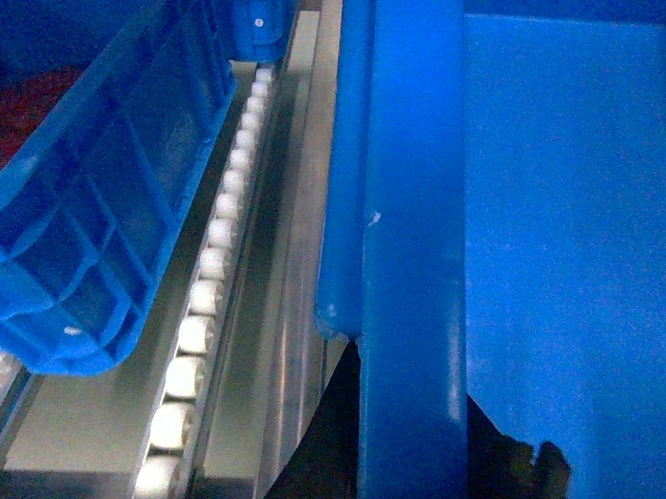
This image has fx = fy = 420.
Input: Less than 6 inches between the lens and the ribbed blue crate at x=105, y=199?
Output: no
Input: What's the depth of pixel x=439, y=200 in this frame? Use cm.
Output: 6.6 centimeters
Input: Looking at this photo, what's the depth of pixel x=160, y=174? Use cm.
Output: 36.0 centimeters
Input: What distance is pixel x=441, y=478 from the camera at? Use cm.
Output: 6.3 centimeters
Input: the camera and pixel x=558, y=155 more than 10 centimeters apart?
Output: yes
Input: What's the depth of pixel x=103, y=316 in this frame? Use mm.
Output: 283 millimeters
